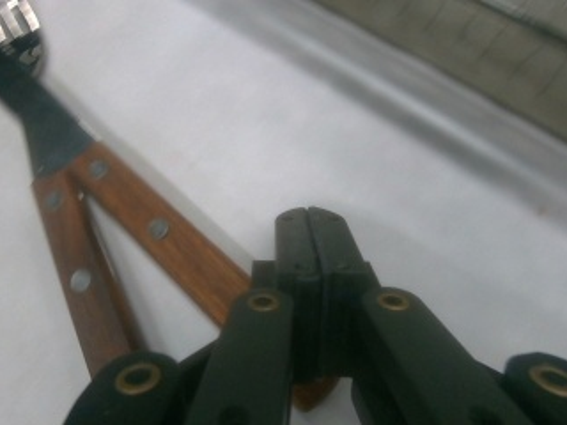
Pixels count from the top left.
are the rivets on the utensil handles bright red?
no, the rivets are a silvery grey.
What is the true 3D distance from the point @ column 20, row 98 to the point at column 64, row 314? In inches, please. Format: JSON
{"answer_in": 3.2}
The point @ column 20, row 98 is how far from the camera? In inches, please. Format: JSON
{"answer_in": 5.3}
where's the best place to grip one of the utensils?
by its wooden handle
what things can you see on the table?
wooden-handled utensils, part of a shiny metal object, a greyish tray-like thing
